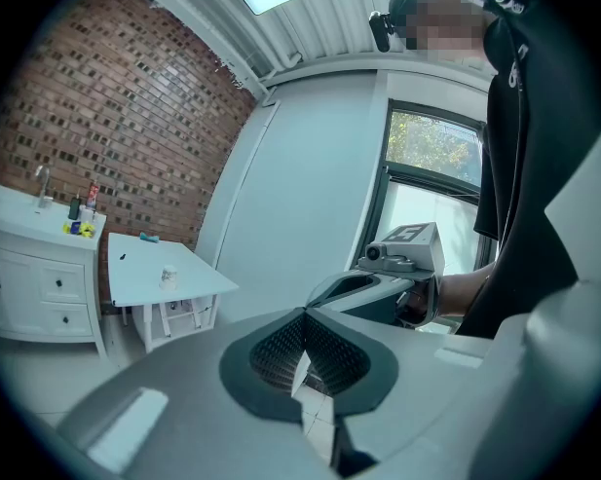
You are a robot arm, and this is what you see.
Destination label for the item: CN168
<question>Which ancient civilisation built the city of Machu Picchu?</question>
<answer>Machu Picchu was built by the Inca civilisation.</answer>
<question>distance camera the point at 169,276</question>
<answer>18.1 inches.</answer>
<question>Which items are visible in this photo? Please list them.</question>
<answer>The photo shows a gripper with dark jaws, a second handheld device, a person in dark clothing, a white table, a white sink cabinet with a faucet, some bottles, a brick wall and a window.</answer>
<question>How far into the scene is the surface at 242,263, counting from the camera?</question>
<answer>40.2 inches.</answer>
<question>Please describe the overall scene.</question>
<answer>The view looks past a gripper with dark, textured jaws into a bright room with a patterned brick wall and a pale wall. A person in dark clothing stands on the right near a window, holding a device with a camera on it. On the left are a white sink cabinet with bottles on top and a white table with a few small items.</answer>
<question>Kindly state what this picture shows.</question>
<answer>The picture shows a wide-angle view from a gripper in a room where a person in dark clothing stands beside a window, with a white table and a sink cabinet in the background.</answer>
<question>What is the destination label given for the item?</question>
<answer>The label is CN168.</answer>
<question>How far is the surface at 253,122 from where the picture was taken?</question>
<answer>49.6 inches.</answer>
